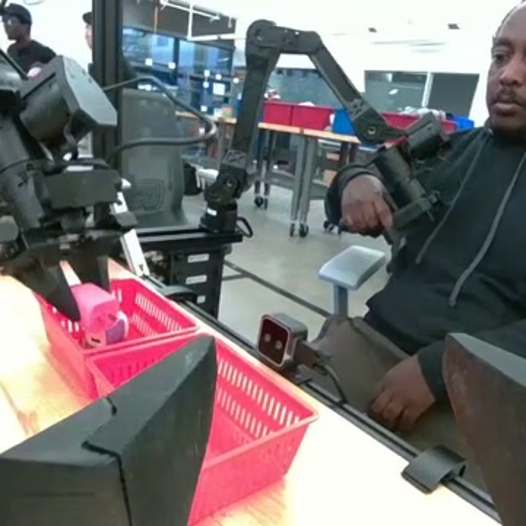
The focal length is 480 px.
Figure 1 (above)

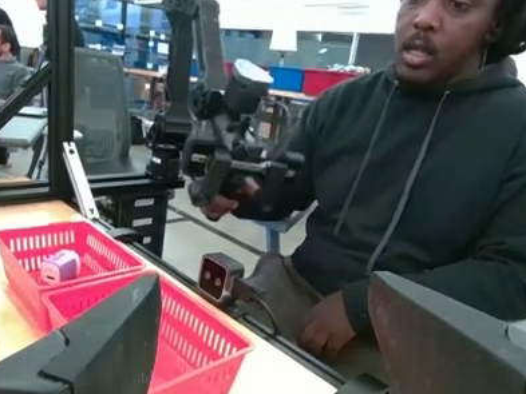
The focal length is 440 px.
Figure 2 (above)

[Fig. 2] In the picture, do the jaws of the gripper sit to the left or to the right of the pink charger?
right
